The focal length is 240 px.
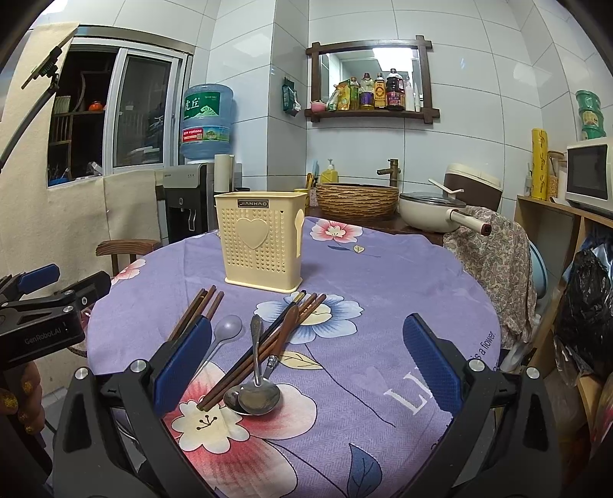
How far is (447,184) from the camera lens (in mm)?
933

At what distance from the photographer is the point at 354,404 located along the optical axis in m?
0.166

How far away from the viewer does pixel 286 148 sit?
118.4cm

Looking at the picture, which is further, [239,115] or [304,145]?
[304,145]

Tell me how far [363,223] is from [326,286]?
0.564 m

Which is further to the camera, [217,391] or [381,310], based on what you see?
[381,310]

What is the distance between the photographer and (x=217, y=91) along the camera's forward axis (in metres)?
0.884

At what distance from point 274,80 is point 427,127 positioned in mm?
840

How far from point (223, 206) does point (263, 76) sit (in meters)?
0.982

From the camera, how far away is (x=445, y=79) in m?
0.886

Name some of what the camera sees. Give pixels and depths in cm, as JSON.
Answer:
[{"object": "pale spoon", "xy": [226, 330], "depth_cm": 26.0}, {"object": "purple tablecloth", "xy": [383, 283], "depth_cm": 39.7}]

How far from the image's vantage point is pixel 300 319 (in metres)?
0.300

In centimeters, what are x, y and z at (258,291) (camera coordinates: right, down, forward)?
(-7.9, 7.3, 37.9)

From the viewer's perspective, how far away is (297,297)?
35.6 cm

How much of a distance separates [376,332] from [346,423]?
0.440ft

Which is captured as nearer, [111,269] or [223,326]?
[223,326]

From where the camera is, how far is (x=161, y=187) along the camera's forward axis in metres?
1.044

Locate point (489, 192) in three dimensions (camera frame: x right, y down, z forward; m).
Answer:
(0.811, -0.240, 0.794)
